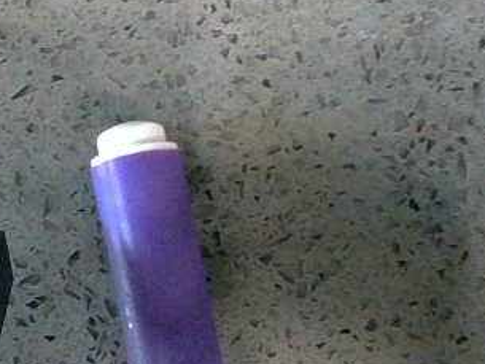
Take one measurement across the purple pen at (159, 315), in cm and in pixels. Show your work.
True size ~ 1.4 cm
Edge pixels: (123, 323), (211, 305)
Size in the image = sqrt((211 - 123)**2 + (323 - 305)**2) = 90 px
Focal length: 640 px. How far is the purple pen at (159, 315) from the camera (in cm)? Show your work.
Depth = focal length * true size / size in the image = 640 * 1.4 / 90 = 10.0 cm
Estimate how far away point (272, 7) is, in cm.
12.2
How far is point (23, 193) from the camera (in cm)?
11.6
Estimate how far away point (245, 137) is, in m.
0.118
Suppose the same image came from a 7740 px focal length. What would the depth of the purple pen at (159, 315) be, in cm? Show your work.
Depth = focal length * true size / size in the image = 7740 * 1.4 / 90 = 120.4 cm
